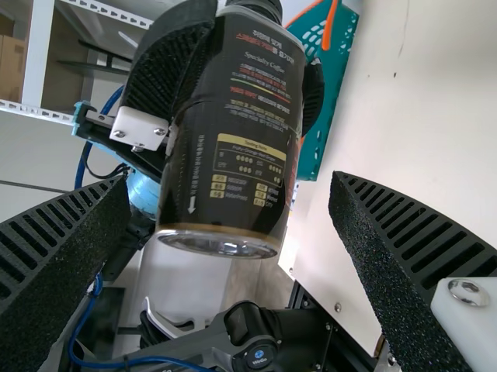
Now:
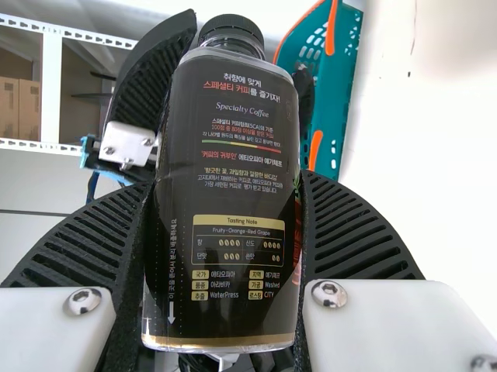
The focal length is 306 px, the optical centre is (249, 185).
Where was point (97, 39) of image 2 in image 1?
[92, 6]
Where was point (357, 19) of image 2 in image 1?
[353, 21]
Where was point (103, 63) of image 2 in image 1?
[91, 33]
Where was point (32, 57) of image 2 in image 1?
[14, 16]
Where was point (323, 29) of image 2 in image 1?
[320, 26]
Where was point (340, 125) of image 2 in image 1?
[327, 118]
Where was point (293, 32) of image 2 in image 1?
[291, 26]
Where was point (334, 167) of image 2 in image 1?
[316, 158]
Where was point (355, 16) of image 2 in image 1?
[351, 18]
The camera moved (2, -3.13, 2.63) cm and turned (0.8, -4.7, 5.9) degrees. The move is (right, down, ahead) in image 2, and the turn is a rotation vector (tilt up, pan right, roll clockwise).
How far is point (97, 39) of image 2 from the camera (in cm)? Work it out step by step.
Match in image 1: (92, 6)
Lens distortion: small
Corrected for the turn = (92, 6) rotated by (-0.8, 4.7, -5.9) degrees = (107, 34)
Shift in x = 107 − 97 = 10 px
Pixels from centre = 107 − 249 = -142 px
Depth = (focal length × move right − pixels from centre × move ahead) ÷ shift = (306 × 2 − (-142) × 2.63) ÷ 10 = (612 − (-373.46)) ÷ 10 = 985.46 ÷ 10 = 98.5 cm
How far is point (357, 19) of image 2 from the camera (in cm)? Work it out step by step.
Match in image 1: (353, 21)
Lens distortion: small
Corrected for the turn = (353, 21) rotated by (-0.8, 4.7, -5.9) degrees = (363, 10)
Shift in y = 10 − 19 = -9 px, too small to triangulate
Depth by eye ≈ 51.8 cm
